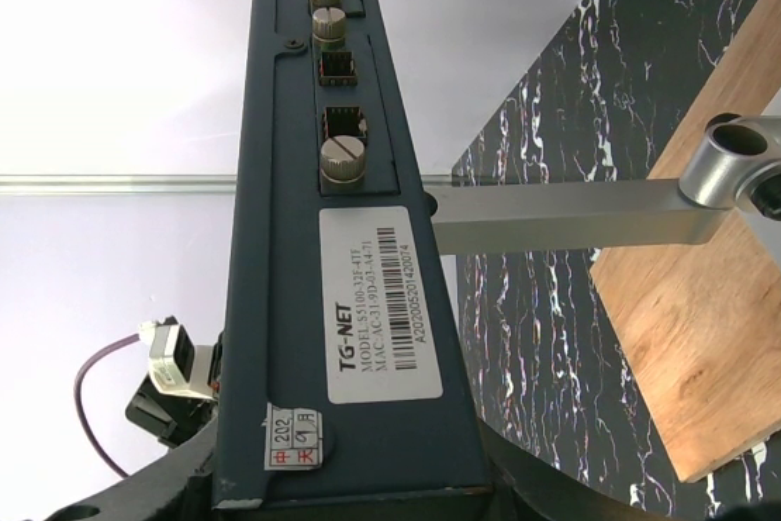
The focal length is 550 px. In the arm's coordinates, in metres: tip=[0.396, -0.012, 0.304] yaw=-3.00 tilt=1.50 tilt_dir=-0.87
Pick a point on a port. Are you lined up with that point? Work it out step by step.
Port: at (338, 62)
Going straight down, the gripper lands: right of the picture
Offset right in the picture ≈ 0.005 m (measured parallel to the ground, though from here the point appears left of the landing spot)
Offset up in the picture ≈ 0.096 m
Picture right, in the arm's axes = (cos(yaw), sin(yaw)) = (cos(-3.00), sin(-3.00)) = (-0.990, -0.141)
Picture up, in the arm's axes = (-sin(yaw), cos(yaw)) = (0.141, -0.990)
Move = offset right × picture right + offset up × picture up = 0.005 × (-0.990, -0.141) + 0.096 × (0.141, -0.990) = (0.009, -0.096) m
Target = tip + move = (0.396, -0.012) + (0.009, -0.096) = (0.405, -0.108) m
Distance to move = √(0.009² + (-0.096)²) = 0.096 m
Lined up (within 0.02 m)? 0.096 ≥ 0.02, so no
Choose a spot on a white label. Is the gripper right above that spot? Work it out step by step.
White label: at (382, 349)
Going straight down, the gripper lands: right of the picture
Offset right in the picture ≈ 0.050 m (measured parallel to the ground, though from here the point appears left of the landing spot)
Offset up in the picture ≈ 0.009 m
Picture right, in the arm's axes = (cos(yaw), sin(yaw)) = (cos(-3.00), sin(-3.00)) = (-0.990, -0.141)
Picture up, in the arm's axes = (-sin(yaw), cos(yaw)) = (0.141, -0.990)
Move = offset right × picture right + offset up × picture up = 0.050 × (-0.990, -0.141) + 0.009 × (0.141, -0.990) = (-0.048, -0.016) m
Target = tip + move = (0.396, -0.012) + (-0.048, -0.016) = (0.348, -0.028) m
Distance to move = √((-0.048)² + (-0.016)²) = 0.051 m
Lined up (within 0.02 m)? 0.051 ≥ 0.02, so no
